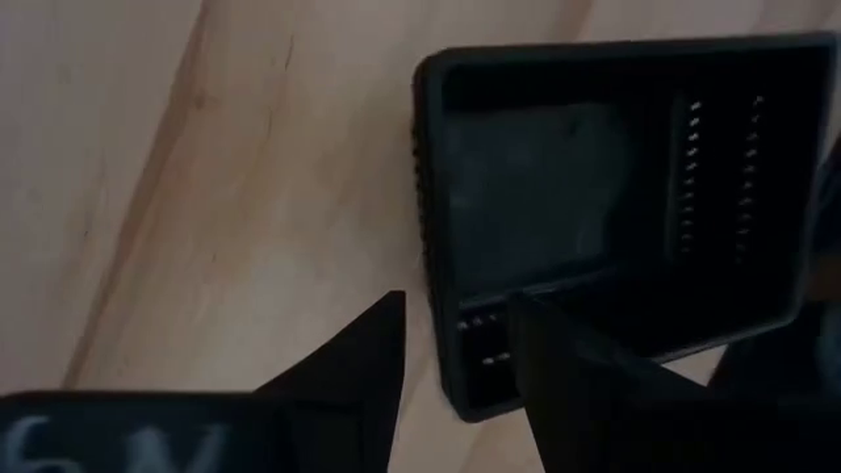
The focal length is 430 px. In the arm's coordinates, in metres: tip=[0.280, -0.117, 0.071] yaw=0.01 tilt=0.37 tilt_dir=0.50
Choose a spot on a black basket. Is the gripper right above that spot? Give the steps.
Black basket: at (618, 157)
Going straight down, the gripper lands at: (379, 246)
Gap right in the picture ≈ 0.119 m
Gap up in the picture ≈ 0.042 m
Picture right, in the arm's axes = (cos(yaw), sin(yaw)) = (cos(0.01), sin(0.01)) = (1.000, 0.010)
Picture up, in the arm's axes = (-sin(yaw), cos(yaw)) = (-0.010, 1.000)
Move = gap right × picture right + gap up × picture up = 0.119 × (1.000, 0.010) + 0.042 × (-0.010, 1.000) = (0.119, 0.043) m
Goal = tip + move = (0.280, -0.117) + (0.119, 0.043) = (0.399, -0.074) m
Distance to move = √(0.119² + 0.043²) = 0.127 m
Lined up (within 0.02 m)? 0.127 ≥ 0.02, so no
